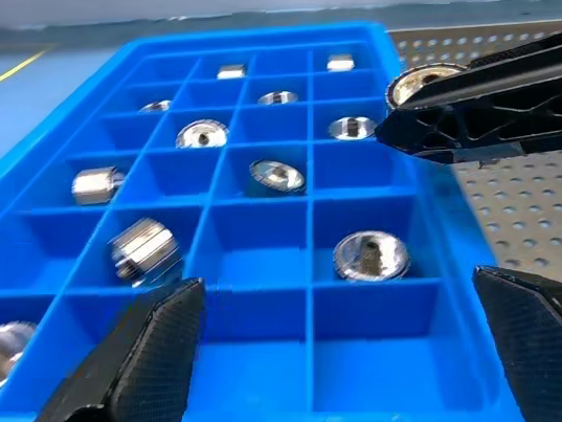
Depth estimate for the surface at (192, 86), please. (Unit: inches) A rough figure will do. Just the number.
13

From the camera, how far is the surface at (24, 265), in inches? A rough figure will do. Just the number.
8

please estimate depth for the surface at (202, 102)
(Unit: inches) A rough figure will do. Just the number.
13

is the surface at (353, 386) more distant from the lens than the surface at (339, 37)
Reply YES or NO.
NO.

